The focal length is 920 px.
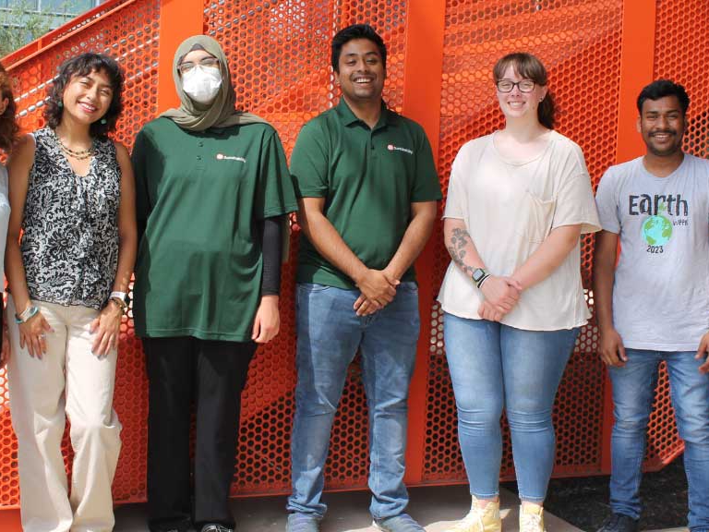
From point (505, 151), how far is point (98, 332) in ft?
6.13

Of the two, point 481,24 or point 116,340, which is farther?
point 481,24

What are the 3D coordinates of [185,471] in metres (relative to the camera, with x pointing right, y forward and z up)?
(-0.73, 3.91, -0.88)

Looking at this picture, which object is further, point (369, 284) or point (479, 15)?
point (479, 15)

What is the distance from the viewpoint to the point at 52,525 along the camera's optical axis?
3.69m

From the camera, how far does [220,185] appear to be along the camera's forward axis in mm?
3697

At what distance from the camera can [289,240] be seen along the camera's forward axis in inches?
161

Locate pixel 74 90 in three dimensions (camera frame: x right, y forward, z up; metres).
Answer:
(-1.09, 3.51, 0.68)

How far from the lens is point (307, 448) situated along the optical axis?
13.3ft

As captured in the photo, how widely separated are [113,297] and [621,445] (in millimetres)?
2307

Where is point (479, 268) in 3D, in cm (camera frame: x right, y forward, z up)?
(52, 389, -1)

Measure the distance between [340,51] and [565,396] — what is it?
85.2 inches

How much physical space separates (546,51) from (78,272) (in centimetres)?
257

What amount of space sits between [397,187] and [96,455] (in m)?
1.69

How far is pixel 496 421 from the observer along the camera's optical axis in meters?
3.99

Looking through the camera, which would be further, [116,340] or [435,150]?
[435,150]

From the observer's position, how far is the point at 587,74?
4.70m

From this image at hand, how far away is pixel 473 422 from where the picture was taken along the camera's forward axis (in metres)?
4.00

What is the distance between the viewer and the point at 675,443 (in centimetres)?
496

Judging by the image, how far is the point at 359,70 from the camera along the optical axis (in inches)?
154

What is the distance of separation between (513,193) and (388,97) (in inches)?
34.1
